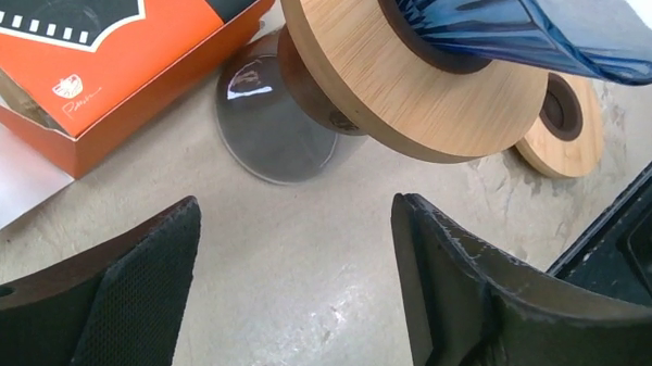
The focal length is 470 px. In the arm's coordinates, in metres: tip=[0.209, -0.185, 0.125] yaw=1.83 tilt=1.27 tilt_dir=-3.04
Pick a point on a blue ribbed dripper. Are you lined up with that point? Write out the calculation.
Blue ribbed dripper: at (469, 8)
Spot straight below the gripper: (211, 246)
Offset right in the image ≈ 0.021 m
Offset up in the image ≈ 0.043 m
Image right, in the arm's axes = (cos(yaw), sin(yaw)) = (cos(1.83), sin(1.83)) = (-0.256, 0.967)
Image up, in the arm's axes = (-sin(yaw), cos(yaw)) = (-0.967, -0.256)
Move = offset right × image right + offset up × image up = 0.021 × (-0.256, 0.967) + 0.043 × (-0.967, -0.256) = (-0.047, 0.009) m
Target = tip + move = (0.209, -0.185) + (-0.047, 0.009) = (0.162, -0.176) m
Distance to move = √((-0.047)² + 0.009²) = 0.048 m
Lined up (within 0.02 m)? 0.048 ≥ 0.02, so no
